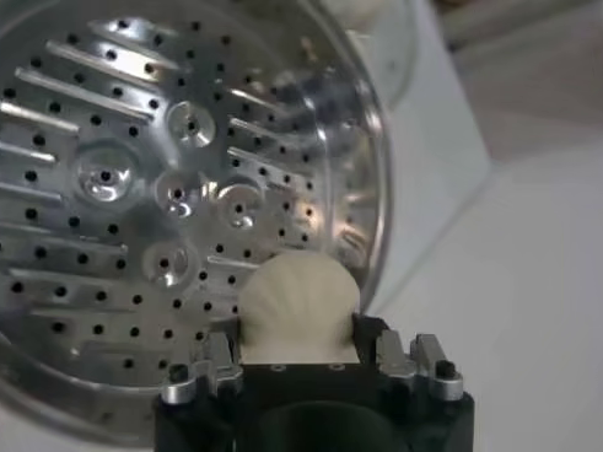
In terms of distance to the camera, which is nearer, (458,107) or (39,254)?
(39,254)

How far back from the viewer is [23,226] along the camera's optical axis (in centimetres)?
24.0

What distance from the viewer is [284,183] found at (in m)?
0.34

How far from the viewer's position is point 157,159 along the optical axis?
0.29 meters

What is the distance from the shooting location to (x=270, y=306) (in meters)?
0.22

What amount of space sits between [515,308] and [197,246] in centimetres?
39.4

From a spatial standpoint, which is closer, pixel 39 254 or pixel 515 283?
pixel 39 254

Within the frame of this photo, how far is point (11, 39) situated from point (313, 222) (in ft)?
0.80

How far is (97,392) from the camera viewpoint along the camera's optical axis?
0.26 meters

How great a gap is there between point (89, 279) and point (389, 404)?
212 millimetres

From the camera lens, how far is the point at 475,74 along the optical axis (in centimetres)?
81.0

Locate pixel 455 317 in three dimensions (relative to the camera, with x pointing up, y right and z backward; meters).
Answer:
(-0.119, 0.199, -0.534)

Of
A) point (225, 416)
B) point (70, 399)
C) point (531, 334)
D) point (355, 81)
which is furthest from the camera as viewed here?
point (531, 334)

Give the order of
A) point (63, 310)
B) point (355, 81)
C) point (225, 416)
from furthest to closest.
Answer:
1. point (355, 81)
2. point (63, 310)
3. point (225, 416)

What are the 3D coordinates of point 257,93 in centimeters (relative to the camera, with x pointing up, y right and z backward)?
(10.8, -3.7, -33.0)

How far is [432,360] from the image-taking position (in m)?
0.17

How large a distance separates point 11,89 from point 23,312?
0.449 feet

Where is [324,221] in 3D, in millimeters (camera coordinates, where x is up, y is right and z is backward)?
(4, 19, -351)

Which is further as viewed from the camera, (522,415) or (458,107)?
(458,107)

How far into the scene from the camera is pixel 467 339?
1.628 feet

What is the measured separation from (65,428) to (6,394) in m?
0.03

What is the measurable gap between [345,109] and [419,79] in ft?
1.29

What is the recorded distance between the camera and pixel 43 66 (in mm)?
244
